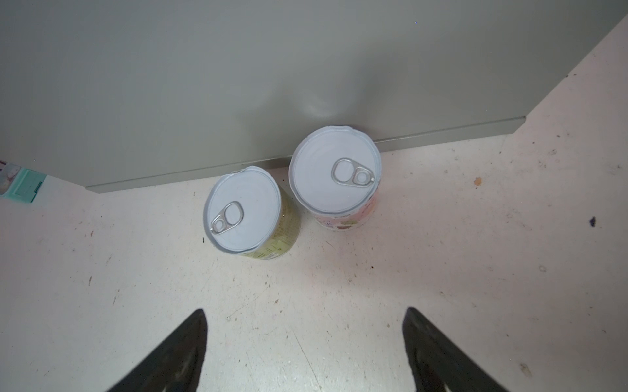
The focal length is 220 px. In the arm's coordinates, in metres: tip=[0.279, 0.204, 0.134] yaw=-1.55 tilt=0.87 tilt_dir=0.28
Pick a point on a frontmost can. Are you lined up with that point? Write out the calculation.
Frontmost can: at (252, 219)
Going straight down, the gripper lands at: (337, 301)
Error right in the picture ≈ -0.060 m
Error up in the picture ≈ 0.062 m
Picture right, in the arm's axes = (cos(yaw), sin(yaw)) = (cos(-1.55), sin(-1.55)) = (0.021, -1.000)
Picture up, in the arm's axes = (-sin(yaw), cos(yaw)) = (1.000, 0.021)
Move = error right * picture right + error up * picture up = -0.060 * (0.021, -1.000) + 0.062 * (1.000, 0.021) = (0.061, 0.061) m
New position = tip + move = (0.279, 0.204) + (0.061, 0.061) = (0.340, 0.265) m
Length of the move = sqrt(0.061^2 + 0.061^2) = 0.086 m
Lined up (within 0.02 m)? 0.086 >= 0.02, so no
